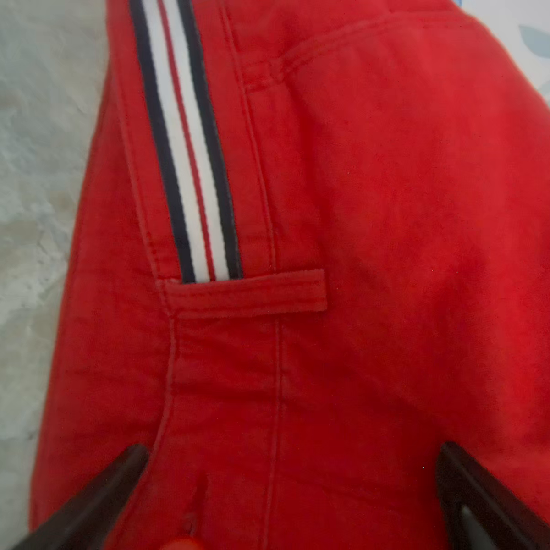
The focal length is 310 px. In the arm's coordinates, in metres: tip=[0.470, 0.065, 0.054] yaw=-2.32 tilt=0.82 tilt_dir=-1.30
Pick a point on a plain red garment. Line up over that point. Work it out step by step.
Plain red garment: at (453, 296)
Spot straight below the gripper: (282, 453)
Offset right in the picture ~ 0.041 m
Offset up in the picture ~ 0.045 m
Picture right, in the arm's axes = (cos(yaw), sin(yaw)) = (cos(-2.32), sin(-2.32)) = (-0.681, -0.732)
Picture up, in the arm's axes = (-sin(yaw), cos(yaw)) = (0.732, -0.681)
Move = offset right * picture right + offset up * picture up = 0.041 * (-0.681, -0.732) + 0.045 * (0.732, -0.681) = (0.005, -0.061) m
New position = tip + move = (0.470, 0.065) + (0.005, -0.061) = (0.475, 0.004) m
Length of the move = sqrt(0.005**2 + (-0.061)**2) = 0.061 m
Lined up to begin with (within 0.02 m)? 0.061 >= 0.02, so no
